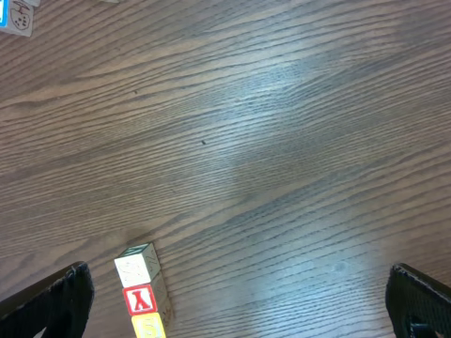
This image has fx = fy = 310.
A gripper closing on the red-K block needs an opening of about 27 mm.
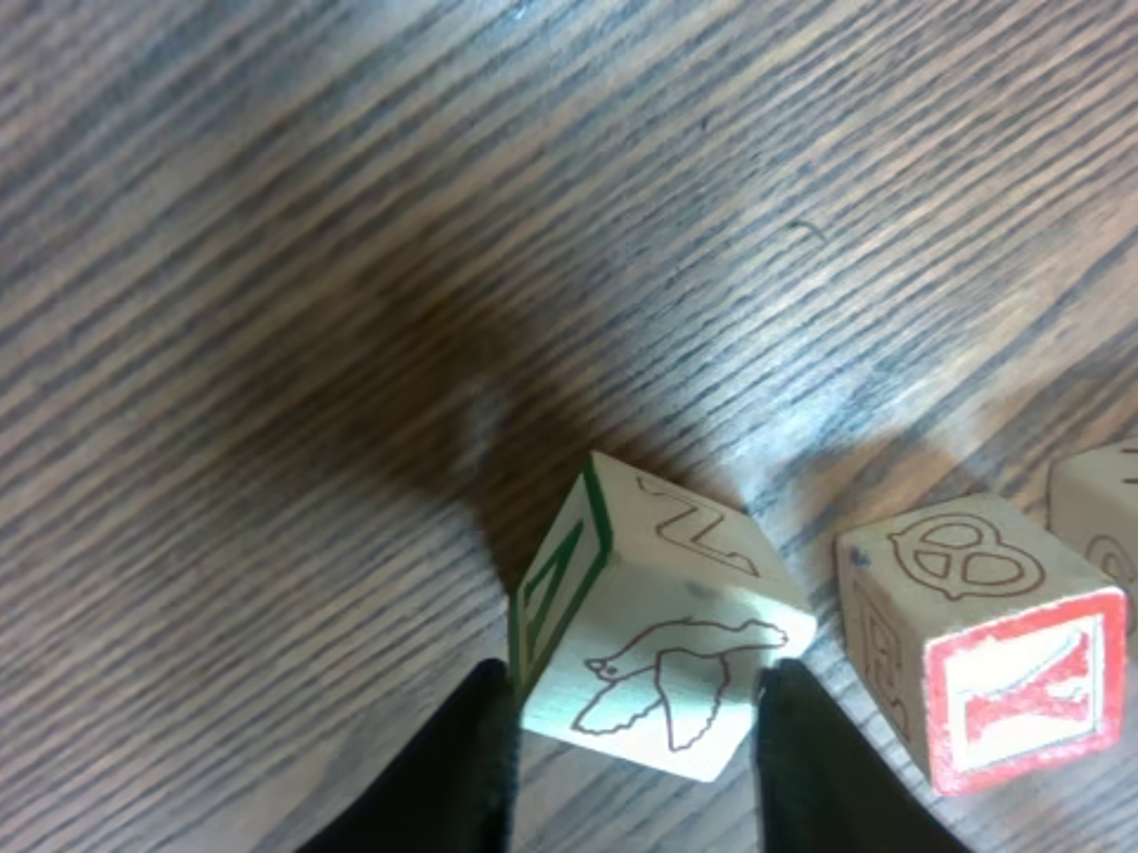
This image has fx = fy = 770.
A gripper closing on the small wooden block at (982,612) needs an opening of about 41 mm.
